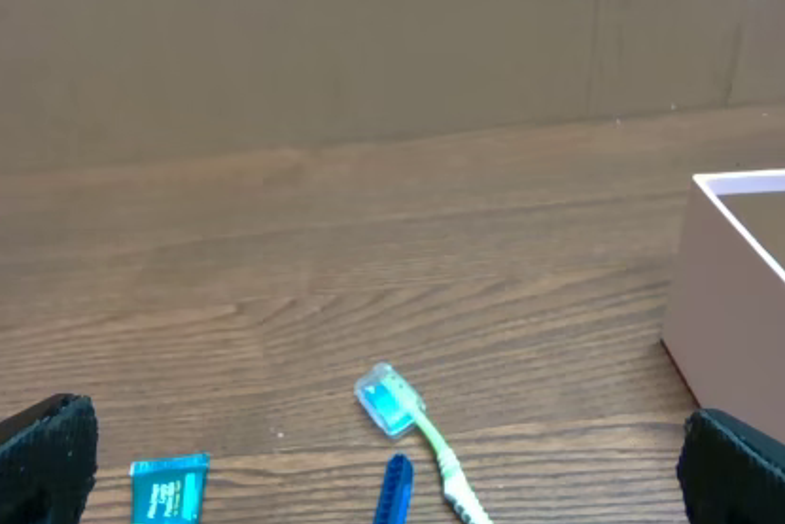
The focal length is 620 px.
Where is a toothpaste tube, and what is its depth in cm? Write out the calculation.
Position in the image: (167, 479)
Opposite edges: (133, 503), (201, 503)
Size in pixels = 201 − 133 = 68 px
True size ≈ 2.9 cm
Depth = focal length × true size / size in pixels = 620 × 2.9 / 68 = 26.4 cm
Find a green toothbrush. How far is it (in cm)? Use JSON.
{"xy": [390, 400], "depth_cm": 30.4}
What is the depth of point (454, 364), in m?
0.340
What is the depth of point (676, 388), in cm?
31.3
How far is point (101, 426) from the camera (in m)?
0.320
